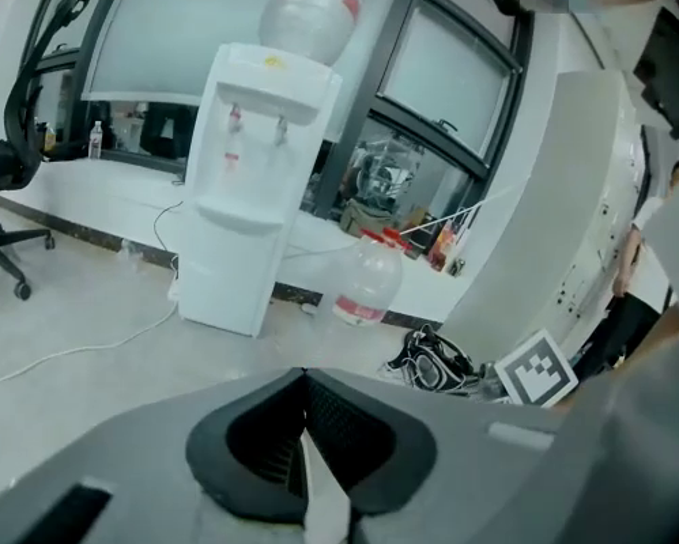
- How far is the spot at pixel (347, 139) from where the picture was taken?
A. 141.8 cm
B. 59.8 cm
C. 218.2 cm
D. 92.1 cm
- D
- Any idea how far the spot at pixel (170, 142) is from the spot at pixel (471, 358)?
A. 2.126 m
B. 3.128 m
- A
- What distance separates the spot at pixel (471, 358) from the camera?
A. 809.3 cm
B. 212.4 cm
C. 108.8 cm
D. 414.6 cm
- C
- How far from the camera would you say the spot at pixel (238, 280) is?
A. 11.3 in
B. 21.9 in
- B
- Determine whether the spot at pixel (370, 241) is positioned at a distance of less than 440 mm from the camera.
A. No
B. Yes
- A
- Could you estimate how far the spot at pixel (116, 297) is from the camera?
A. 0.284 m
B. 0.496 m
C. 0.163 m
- B
